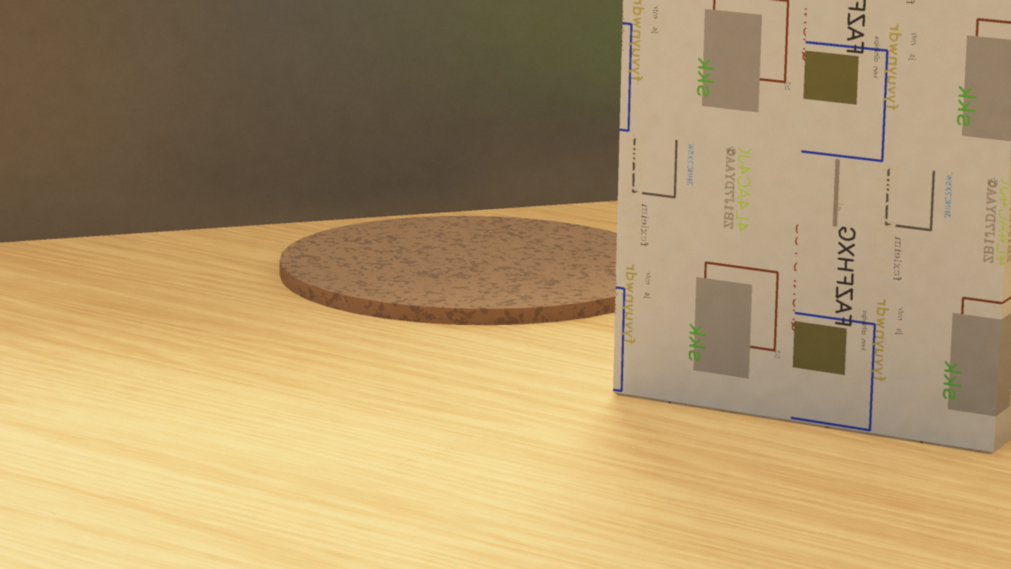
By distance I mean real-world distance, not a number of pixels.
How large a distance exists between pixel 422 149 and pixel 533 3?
4.9cm

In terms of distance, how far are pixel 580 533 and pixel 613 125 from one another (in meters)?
0.288

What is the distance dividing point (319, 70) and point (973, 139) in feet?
0.808

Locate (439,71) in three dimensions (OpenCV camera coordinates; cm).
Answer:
(-1.8, -5.7, 88.8)

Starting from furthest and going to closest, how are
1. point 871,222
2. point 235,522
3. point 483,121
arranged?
point 483,121, point 871,222, point 235,522

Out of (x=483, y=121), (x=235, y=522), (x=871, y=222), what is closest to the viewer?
(x=235, y=522)

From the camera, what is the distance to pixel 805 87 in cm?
69.2

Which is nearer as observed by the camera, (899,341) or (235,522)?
(235,522)

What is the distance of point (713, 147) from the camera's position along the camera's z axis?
0.705m

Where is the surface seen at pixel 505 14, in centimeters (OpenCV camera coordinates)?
(0.0, -7.2, 89.0)

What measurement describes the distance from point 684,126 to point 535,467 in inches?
3.27

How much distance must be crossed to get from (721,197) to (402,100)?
0.196 metres

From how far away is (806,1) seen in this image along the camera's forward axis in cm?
68.8

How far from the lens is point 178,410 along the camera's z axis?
712 millimetres

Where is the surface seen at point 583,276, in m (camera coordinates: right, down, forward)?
(0.019, -0.002, 0.815)

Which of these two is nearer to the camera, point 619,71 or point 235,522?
point 235,522

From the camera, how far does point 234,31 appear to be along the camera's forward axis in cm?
86.5

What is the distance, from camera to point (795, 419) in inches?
27.92

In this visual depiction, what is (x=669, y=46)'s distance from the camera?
2.311ft

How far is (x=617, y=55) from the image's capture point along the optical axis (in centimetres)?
90.5

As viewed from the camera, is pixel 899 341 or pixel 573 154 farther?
pixel 573 154

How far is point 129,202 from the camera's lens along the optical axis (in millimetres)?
866

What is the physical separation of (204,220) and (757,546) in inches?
11.12
